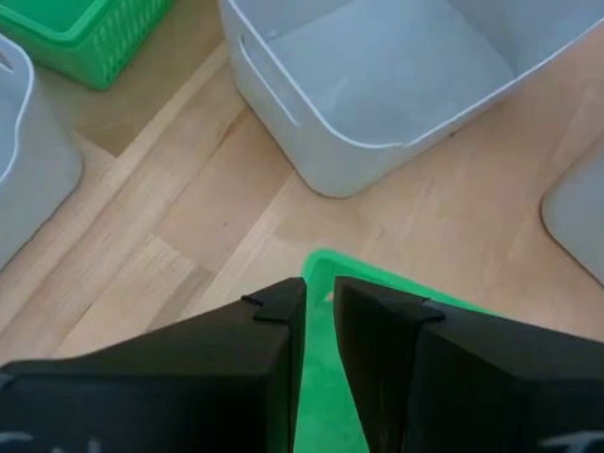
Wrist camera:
Q1. Looking at this frame, how far are the fingertips from the green basket at (81, 35)?
A1. 202 millimetres

